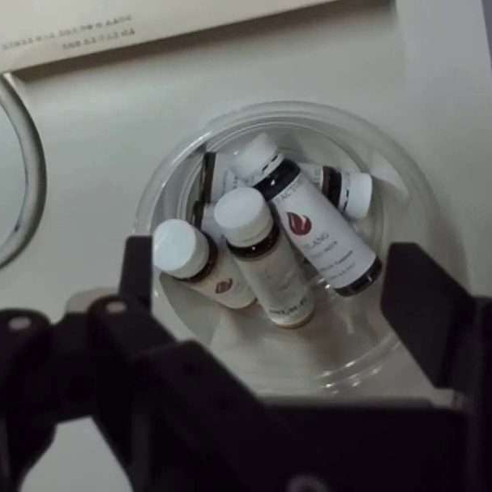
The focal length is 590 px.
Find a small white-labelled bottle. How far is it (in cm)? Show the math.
Location: (188, 254)
Edge pixels: (191, 287), (217, 245)
Apparent span = sqrt((217 - 191)**2 + (287 - 245)**2) = 49 px
Actual span ~ 2.1 cm
Distance from the camera = focal length * actual span / apparent span = 590 * 2.1 / 49 = 25.3 cm
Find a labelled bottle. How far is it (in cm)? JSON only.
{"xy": [346, 186], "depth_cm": 27.2}
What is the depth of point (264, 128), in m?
0.293
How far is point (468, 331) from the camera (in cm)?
11.7
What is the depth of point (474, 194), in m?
0.285
